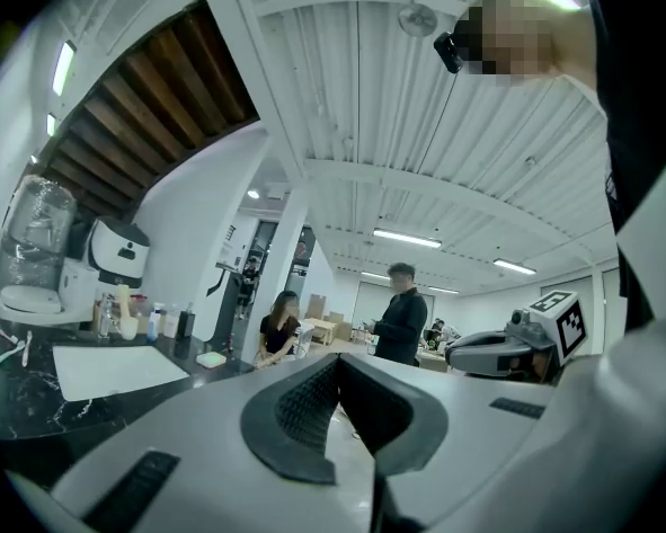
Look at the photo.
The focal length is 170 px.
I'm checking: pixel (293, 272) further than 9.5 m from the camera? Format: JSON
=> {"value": false}
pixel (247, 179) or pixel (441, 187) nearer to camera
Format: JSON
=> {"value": "pixel (247, 179)"}
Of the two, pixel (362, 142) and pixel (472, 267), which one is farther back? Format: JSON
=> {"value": "pixel (472, 267)"}
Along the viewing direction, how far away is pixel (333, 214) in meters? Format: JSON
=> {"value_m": 3.26}
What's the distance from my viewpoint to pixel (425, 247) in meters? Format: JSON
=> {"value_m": 3.52}
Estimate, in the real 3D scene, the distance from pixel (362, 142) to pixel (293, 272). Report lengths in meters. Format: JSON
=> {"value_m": 4.47}
